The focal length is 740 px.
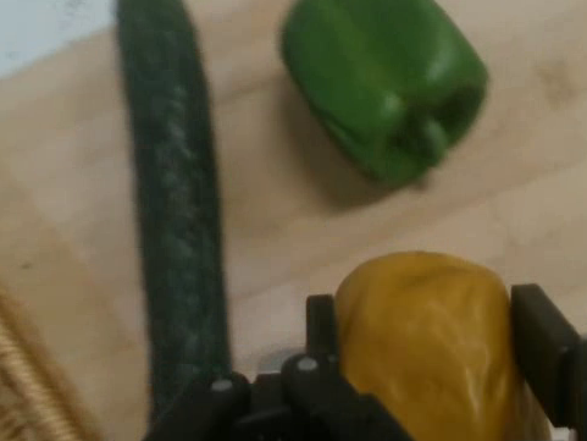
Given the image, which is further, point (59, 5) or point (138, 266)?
point (59, 5)

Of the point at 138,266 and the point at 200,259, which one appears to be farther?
the point at 138,266

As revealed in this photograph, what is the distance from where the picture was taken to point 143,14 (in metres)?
0.340

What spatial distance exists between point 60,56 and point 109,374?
171 millimetres

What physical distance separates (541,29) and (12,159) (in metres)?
0.270

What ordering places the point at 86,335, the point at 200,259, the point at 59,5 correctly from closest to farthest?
the point at 200,259
the point at 86,335
the point at 59,5

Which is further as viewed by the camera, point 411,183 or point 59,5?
point 59,5

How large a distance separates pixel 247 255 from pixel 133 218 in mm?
61

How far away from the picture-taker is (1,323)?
0.969 ft

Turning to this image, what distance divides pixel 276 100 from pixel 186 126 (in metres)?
0.055

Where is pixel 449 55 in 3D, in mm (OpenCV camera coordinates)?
(60, -63, 282)

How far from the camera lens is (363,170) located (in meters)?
0.314

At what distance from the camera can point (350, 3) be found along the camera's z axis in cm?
30.3

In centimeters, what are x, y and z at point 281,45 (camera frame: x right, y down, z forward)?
(-0.5, -7.5, 31.6)

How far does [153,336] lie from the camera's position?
1.017 feet

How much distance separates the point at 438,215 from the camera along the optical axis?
332mm

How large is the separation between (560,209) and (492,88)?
6.4cm

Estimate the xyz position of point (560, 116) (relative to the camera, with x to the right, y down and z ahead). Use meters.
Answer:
(0.118, -0.046, 0.328)

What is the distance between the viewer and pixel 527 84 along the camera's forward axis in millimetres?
335

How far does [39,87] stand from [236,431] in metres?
0.313

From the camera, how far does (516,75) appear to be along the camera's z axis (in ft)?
1.106

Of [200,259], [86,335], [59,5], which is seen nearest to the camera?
[200,259]

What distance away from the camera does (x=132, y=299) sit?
0.353 meters
